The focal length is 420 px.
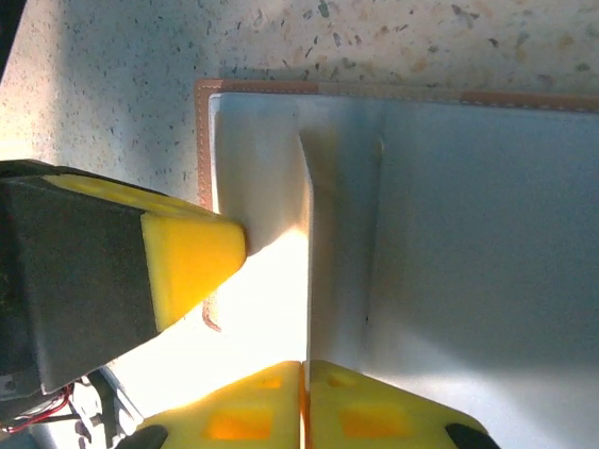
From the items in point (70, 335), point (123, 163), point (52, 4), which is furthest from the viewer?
point (52, 4)

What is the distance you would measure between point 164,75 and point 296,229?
0.097 meters

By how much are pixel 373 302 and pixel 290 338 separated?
0.041 metres

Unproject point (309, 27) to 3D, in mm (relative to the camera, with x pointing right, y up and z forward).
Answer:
(3, 56, 119)

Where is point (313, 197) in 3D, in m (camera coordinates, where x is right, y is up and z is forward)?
(0.004, 0.008, 0.120)

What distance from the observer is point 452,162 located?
0.096 m

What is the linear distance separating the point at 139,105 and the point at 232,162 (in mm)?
78

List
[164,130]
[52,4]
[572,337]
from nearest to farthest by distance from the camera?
1. [572,337]
2. [164,130]
3. [52,4]

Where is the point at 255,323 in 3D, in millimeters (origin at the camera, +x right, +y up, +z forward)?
(-17, -39, 162)

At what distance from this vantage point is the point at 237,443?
0.059 m

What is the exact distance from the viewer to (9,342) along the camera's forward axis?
113mm

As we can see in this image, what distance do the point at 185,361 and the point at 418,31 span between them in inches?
7.64

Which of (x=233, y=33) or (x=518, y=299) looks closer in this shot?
(x=518, y=299)

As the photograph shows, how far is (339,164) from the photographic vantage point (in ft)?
0.381

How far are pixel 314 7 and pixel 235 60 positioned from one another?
38 millimetres

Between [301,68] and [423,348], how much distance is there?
0.087m

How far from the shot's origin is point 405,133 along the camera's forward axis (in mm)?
103

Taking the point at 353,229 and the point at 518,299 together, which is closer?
the point at 518,299

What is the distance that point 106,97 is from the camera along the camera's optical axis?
8.71 inches

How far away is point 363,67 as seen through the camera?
109 mm

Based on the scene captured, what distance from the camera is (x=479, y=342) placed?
0.330 feet

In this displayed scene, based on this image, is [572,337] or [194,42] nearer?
[572,337]

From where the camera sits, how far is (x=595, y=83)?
7.6cm
